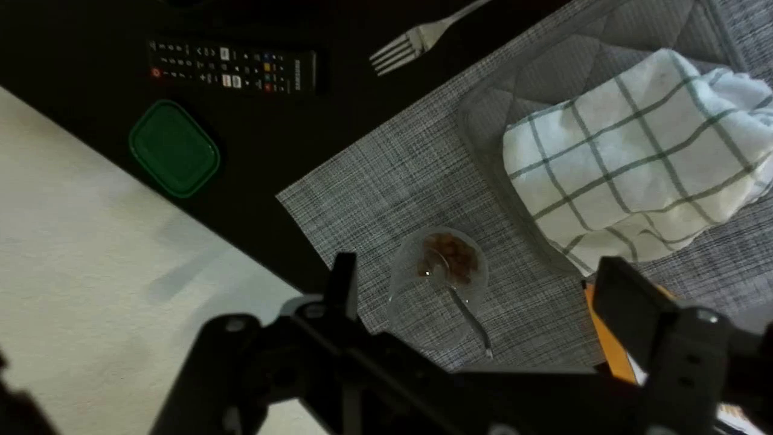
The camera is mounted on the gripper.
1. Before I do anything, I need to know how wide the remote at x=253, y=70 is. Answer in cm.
Something like 4.1 cm.
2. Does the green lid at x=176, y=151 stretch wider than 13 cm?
No
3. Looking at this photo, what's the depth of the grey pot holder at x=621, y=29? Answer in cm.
Approximately 33.9 cm.
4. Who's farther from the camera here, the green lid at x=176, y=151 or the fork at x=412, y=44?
The farther one is the green lid.
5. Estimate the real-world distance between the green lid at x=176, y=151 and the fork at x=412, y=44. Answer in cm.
Estimated: 28.1 cm.
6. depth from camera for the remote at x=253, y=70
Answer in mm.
Around 406 mm.
